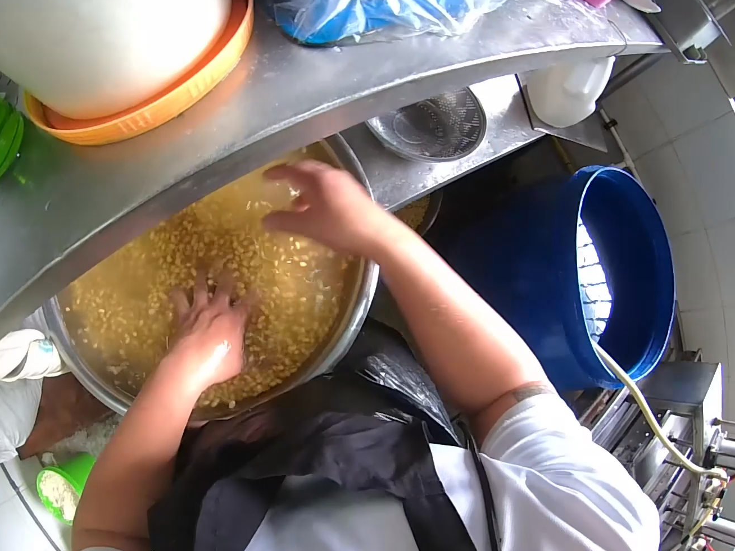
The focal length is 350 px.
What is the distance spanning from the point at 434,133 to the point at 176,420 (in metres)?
0.677

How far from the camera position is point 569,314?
57.4cm

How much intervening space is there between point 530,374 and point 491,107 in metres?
0.664

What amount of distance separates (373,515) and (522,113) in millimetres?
883

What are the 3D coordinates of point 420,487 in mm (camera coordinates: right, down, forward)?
(38, 134, 190)

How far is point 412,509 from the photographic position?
0.174m

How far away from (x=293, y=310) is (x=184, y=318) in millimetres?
146

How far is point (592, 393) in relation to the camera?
2.655ft

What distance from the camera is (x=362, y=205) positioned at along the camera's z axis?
337 mm

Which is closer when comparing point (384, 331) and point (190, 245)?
point (190, 245)

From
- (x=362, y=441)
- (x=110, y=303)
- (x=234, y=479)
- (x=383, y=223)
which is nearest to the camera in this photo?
(x=234, y=479)

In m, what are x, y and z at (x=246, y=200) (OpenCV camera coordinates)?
(-0.163, -0.103, 0.445)

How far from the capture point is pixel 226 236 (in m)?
0.430

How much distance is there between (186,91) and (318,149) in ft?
1.174

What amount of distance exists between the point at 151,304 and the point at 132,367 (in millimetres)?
98

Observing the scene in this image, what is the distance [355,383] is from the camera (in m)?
0.445

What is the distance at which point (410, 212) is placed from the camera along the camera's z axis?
120.1 centimetres

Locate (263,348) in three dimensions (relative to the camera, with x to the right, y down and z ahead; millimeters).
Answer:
(-134, 95, 430)

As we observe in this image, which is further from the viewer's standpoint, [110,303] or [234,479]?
[110,303]

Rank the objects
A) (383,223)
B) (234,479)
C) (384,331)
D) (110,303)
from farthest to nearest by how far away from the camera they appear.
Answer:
(384,331)
(110,303)
(383,223)
(234,479)

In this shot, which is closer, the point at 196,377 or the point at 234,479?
the point at 234,479

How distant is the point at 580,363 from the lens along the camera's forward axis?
60.0cm

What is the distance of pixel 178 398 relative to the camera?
0.319 metres
